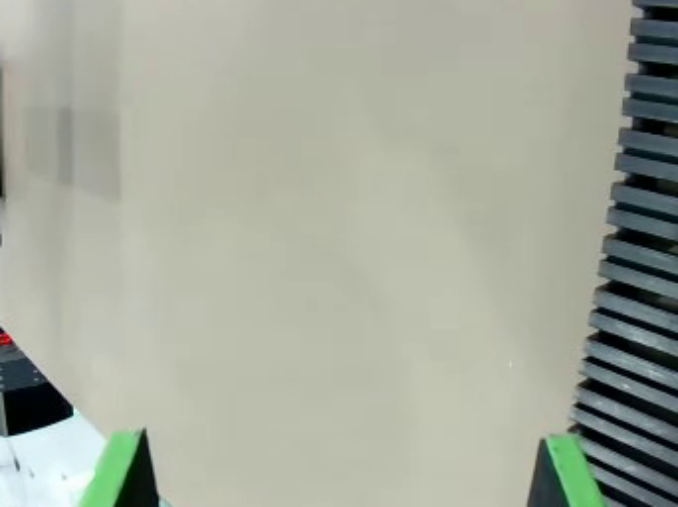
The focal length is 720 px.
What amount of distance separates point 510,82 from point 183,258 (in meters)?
0.264

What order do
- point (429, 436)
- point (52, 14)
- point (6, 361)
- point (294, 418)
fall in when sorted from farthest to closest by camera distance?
point (6, 361) > point (52, 14) > point (294, 418) > point (429, 436)

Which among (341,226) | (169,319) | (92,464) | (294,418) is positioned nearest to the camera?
(341,226)

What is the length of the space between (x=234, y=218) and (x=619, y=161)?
0.242m

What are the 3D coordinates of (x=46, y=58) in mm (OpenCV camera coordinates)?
(-274, -183, 611)

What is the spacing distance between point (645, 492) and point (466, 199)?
0.418 ft

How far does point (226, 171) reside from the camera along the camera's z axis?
393 mm

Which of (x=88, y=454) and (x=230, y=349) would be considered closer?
(x=230, y=349)

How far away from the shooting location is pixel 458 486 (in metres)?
0.289

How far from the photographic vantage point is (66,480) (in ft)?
2.860

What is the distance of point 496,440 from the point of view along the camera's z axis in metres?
0.271

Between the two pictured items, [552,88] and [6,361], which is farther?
[6,361]

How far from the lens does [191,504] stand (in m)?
0.487

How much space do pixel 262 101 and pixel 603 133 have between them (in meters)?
0.192

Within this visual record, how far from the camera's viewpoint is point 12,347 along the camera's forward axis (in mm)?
1902

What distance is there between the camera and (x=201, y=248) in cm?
42.6

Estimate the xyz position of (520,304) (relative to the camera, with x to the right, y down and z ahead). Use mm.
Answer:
(67, 19, 255)

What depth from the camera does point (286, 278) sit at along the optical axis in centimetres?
36.3

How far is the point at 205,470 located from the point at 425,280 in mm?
253

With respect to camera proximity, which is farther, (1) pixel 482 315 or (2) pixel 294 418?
(2) pixel 294 418

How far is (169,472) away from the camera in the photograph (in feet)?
1.657

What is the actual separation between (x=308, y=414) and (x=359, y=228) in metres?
0.109

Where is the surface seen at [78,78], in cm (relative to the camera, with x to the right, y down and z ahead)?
(-21.6, -14.6, 55.2)
